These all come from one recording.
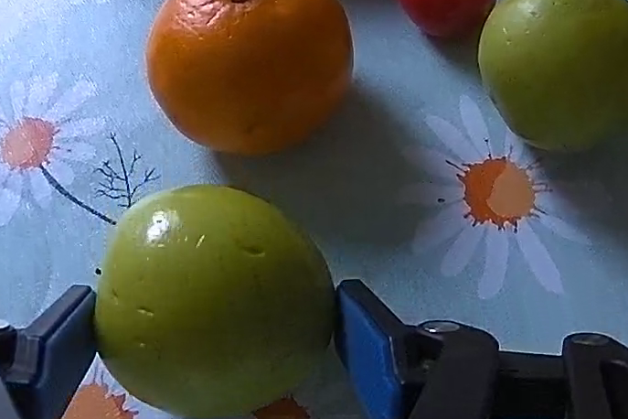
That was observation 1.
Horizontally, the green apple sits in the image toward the left.
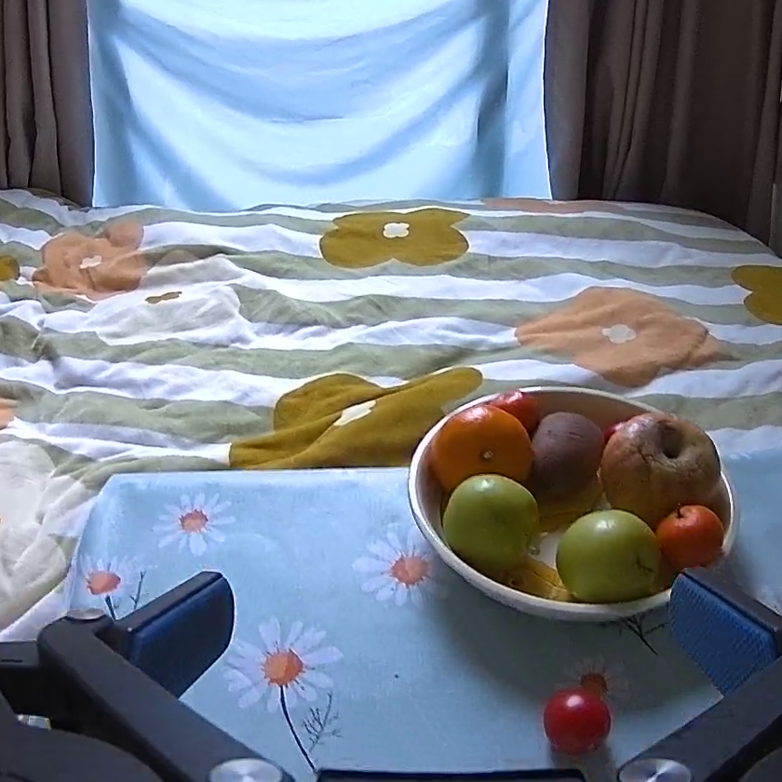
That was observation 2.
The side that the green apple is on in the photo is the right.
